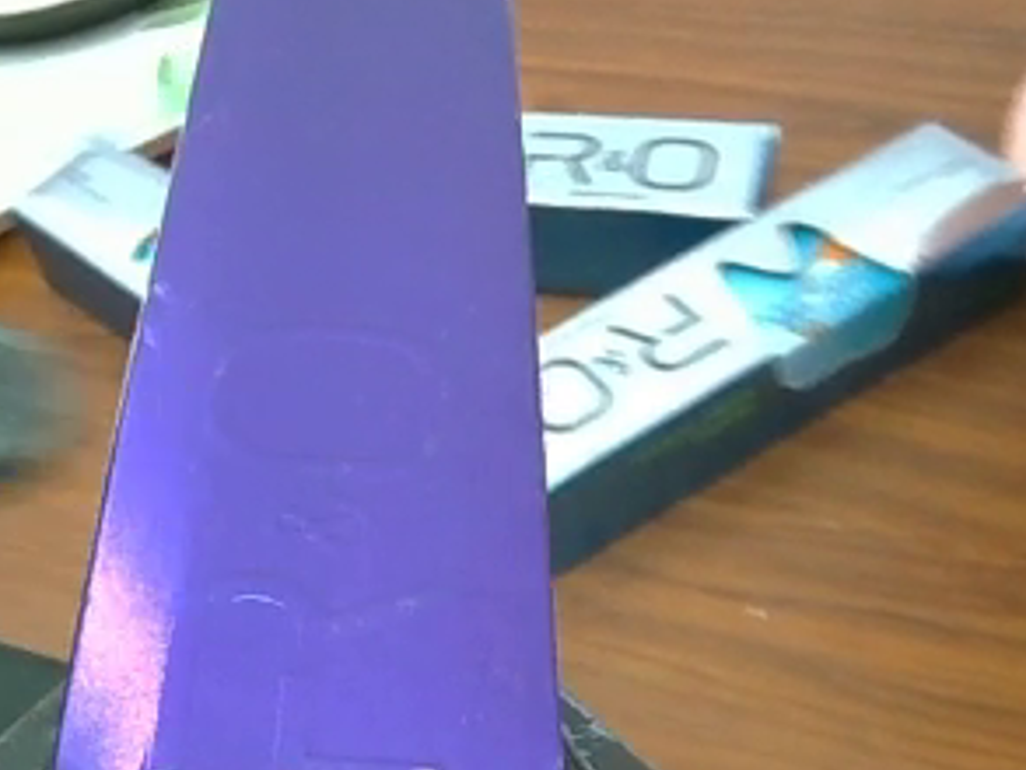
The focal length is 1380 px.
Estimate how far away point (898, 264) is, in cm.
39.6
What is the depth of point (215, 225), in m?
0.147
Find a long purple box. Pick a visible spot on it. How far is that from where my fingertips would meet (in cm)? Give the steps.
Where the fingertips would meet: pixel (312, 691), depth ≈ 14.9 cm
Long purple box: pixel (309, 747), depth ≈ 10.7 cm
Forward = object depth - fingertip depth = 10.7 - 14.9 = -4.2 cm
Right of the fingertips ≈ 0.0 cm
Down from the fingertips ≈ -0.1 cm
Straight-line distance = √(forward² + right² + down²) = √((-4.2)² + 0.0² + (-0.1)²) = 4.2 cm
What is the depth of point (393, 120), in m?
0.159
